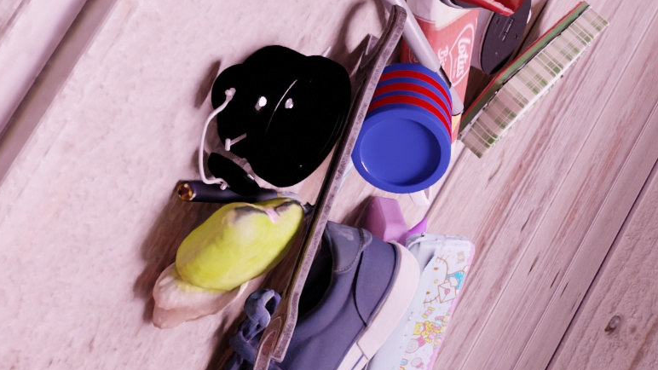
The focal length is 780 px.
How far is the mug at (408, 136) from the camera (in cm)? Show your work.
Edges: (401, 62), (401, 194)
Physical size across the view ≈ 10.3 cm
Size in pixels = 194 - 62 = 132 px
Depth = focal length × physical size / size in pixels = 780 × 10.3 / 132 = 60.9 cm
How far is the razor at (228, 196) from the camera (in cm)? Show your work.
Edges: (175, 190), (312, 205)
Physical size across the view ≈ 9.6 cm
Size in pixels = √((312 - 175)² + (205 - 190)²) = 138 px
Depth = focal length × physical size / size in pixels = 780 × 9.6 / 138 = 54.3 cm
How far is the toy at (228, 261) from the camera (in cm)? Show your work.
Edges: (152, 323), (300, 201)
Physical size across the view ≈ 12.6 cm
Size in pixels = √((300 - 152)² + (323 - 201)²) = 192 px
Depth = focal length × physical size / size in pixels = 780 × 12.6 / 192 = 51.2 cm
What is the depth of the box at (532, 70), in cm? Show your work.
Edges: (595, 10), (463, 144)
Physical size across the view ≈ 20.6 cm
Size in pixels = √((595 - 463)² + (144 - 10)²) = 188 px
Depth = focal length × physical size / size in pixels = 780 × 20.6 / 188 = 85.5 cm
